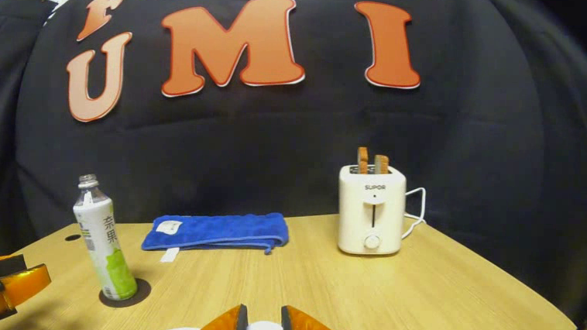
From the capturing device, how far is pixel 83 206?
22.8cm

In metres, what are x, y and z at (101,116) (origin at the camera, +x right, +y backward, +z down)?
(-0.582, -0.591, -0.200)

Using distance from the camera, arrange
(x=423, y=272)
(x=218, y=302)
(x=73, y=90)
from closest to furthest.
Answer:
(x=218, y=302), (x=423, y=272), (x=73, y=90)

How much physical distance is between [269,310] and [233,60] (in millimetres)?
642

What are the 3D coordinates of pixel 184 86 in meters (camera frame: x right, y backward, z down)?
(-0.286, -0.606, -0.255)

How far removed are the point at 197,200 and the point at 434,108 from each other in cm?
75.7

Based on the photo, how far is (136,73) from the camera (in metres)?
0.586

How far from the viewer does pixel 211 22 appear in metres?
0.574

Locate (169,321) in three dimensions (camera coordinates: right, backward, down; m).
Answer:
(-0.151, -0.221, 0.219)

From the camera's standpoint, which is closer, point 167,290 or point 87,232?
point 87,232

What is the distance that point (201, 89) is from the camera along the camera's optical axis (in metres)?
0.611

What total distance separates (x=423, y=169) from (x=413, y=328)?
564mm

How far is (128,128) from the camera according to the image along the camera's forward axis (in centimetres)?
61.1

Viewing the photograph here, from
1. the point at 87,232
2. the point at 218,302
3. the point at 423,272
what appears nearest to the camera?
the point at 87,232

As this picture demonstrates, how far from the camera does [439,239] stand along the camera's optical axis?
0.456 m

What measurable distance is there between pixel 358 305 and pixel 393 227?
0.190 metres

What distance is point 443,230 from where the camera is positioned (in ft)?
2.152

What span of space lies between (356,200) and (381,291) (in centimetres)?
18.6

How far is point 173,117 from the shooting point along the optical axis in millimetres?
618

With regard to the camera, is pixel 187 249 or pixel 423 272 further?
pixel 187 249

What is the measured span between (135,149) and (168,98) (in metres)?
0.195

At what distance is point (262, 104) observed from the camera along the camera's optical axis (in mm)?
627

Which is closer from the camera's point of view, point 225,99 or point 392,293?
point 392,293
